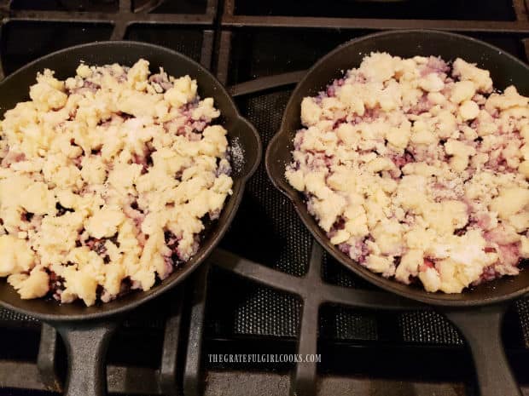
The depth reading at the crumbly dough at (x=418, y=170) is 37.1 centimeters.
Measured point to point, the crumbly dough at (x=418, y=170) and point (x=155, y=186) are 13.4 centimeters apart.
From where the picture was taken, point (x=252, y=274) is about 37.1 centimeters away.
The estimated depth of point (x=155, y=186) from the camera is 36.7 centimeters.
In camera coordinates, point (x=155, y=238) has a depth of 35.0 centimeters.
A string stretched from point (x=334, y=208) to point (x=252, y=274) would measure 5.5 centimeters.
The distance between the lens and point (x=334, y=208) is 35.5 centimeters.
